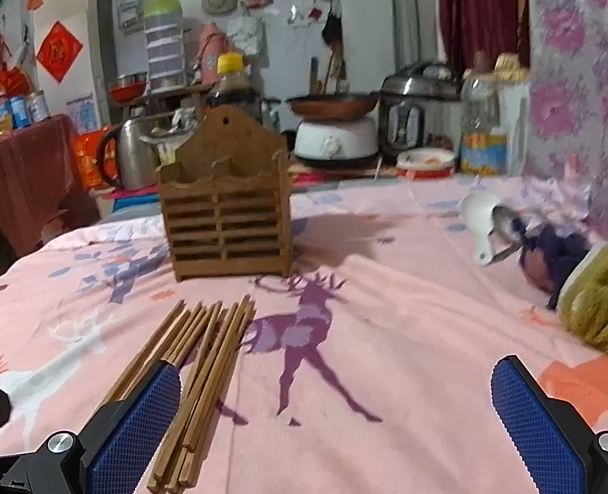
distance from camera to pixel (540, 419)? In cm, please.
~6.9 cm
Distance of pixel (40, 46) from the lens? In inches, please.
~76.1 in
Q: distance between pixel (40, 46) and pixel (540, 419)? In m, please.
~3.062 m
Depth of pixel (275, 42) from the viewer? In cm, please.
~227.1 cm
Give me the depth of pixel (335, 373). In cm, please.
~25.3 cm
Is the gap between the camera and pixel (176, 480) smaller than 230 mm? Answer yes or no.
Yes
